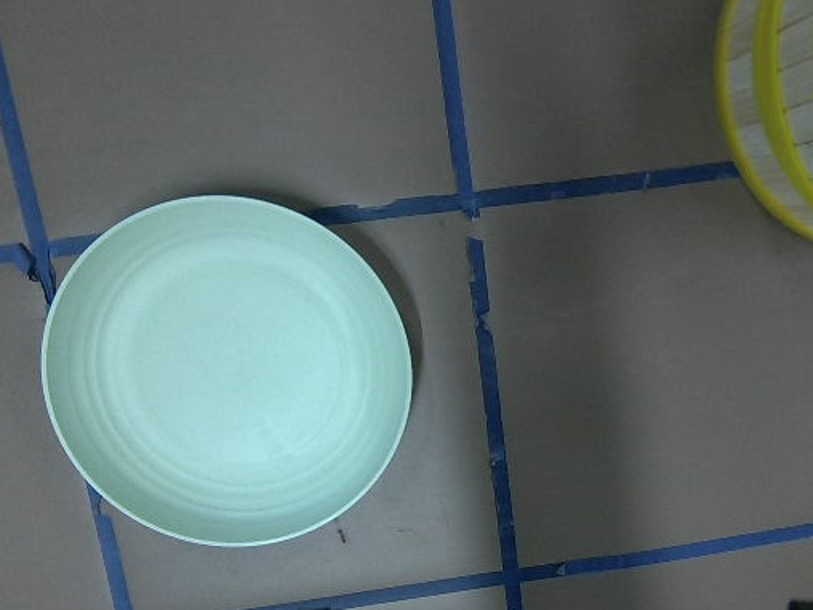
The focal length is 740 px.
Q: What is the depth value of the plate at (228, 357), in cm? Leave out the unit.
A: 43.6
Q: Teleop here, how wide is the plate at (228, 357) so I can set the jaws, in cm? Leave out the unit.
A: 20.4
